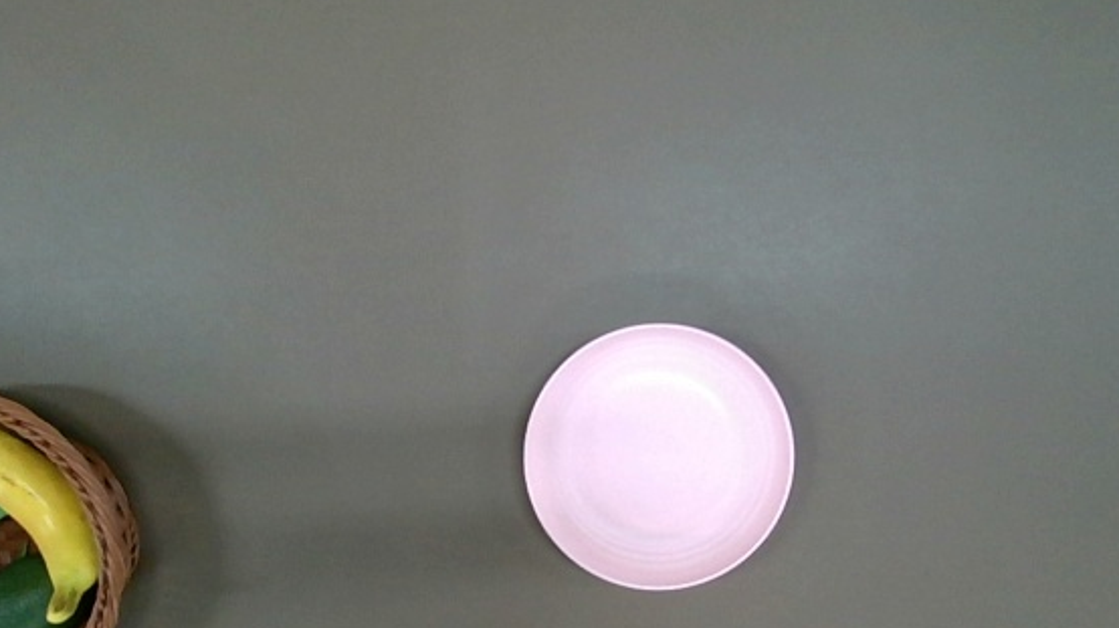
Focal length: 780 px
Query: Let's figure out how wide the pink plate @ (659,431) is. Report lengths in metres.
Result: 0.194 metres
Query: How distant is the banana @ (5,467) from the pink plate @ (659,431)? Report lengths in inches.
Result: 17.6 inches
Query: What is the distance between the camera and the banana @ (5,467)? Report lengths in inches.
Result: 20.4 inches
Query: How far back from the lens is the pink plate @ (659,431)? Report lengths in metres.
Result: 0.582 metres
